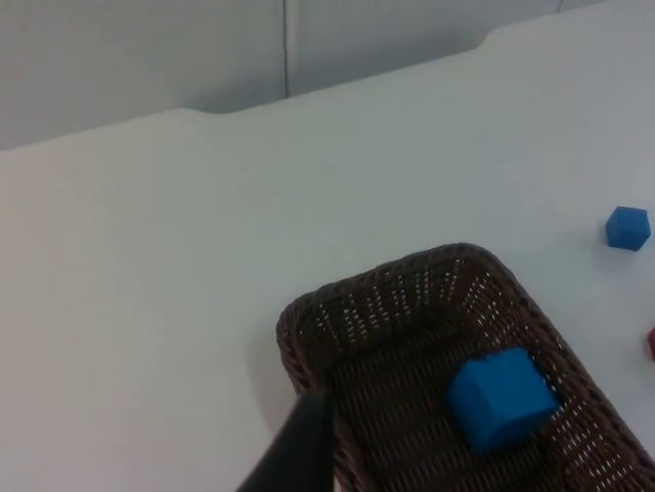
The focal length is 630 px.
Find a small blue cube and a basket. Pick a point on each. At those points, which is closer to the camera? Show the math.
Small blue cube: pixel (498, 397), depth ≈ 44.1 cm
Basket: pixel (383, 337), depth ≈ 52.6 cm
Compare the depths: 44.1 < 52.6
Closer to the camera: small blue cube
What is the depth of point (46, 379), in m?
0.503
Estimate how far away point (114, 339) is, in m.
0.527
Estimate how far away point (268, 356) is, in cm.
52.3
